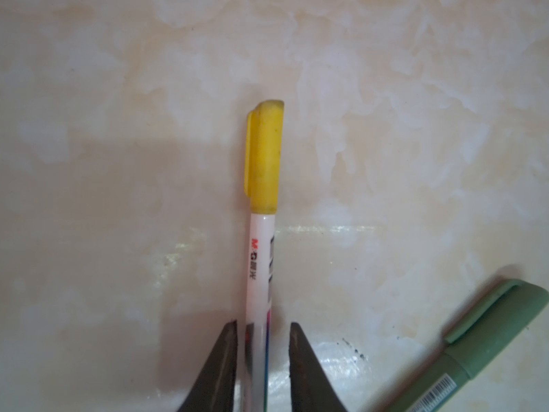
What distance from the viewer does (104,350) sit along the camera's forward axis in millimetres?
92

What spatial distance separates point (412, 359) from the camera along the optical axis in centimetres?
12.1

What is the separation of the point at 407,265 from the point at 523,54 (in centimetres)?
13.2

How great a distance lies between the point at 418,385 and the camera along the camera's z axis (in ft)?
0.38

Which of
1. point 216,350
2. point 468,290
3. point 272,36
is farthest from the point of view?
point 468,290

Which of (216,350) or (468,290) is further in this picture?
(468,290)

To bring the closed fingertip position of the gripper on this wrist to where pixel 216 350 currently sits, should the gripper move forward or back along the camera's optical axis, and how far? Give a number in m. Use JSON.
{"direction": "back", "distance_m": 0.019}

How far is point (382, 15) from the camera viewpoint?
0.12 meters

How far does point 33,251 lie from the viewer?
87 mm

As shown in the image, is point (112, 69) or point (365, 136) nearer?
point (112, 69)

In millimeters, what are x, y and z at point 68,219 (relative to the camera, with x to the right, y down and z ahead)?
(-84, 5, 90)

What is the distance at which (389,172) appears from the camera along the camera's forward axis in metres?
0.12

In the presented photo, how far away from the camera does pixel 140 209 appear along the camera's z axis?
0.10 m

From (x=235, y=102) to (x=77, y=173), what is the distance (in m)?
0.07

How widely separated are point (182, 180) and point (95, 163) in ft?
0.12

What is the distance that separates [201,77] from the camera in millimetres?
101

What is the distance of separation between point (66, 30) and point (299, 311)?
0.496 ft

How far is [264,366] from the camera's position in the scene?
0.09 m

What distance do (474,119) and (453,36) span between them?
4.4cm

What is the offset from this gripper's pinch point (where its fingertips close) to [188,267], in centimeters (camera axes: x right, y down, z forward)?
(-3.2, -2.4, 0.4)

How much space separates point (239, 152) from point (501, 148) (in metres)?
0.14

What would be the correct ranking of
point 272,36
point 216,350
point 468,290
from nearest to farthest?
point 216,350 → point 272,36 → point 468,290

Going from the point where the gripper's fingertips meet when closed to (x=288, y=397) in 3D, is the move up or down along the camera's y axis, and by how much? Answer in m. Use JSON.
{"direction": "down", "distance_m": 0.033}

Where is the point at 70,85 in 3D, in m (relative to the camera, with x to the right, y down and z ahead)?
(-0.085, -0.047, 0.090)

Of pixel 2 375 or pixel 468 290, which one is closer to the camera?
pixel 2 375

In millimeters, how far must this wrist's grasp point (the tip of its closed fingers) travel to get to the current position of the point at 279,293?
19

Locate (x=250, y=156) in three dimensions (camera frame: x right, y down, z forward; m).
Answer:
(-0.011, -0.020, 0.097)
